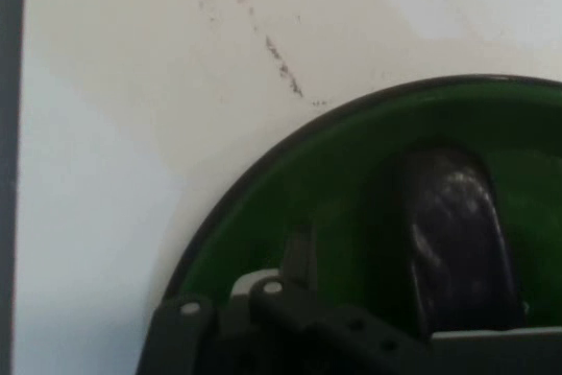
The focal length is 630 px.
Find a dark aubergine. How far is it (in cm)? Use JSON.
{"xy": [456, 234], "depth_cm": 19.5}
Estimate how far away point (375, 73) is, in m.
0.242
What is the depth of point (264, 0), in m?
0.249
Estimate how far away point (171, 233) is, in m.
0.237
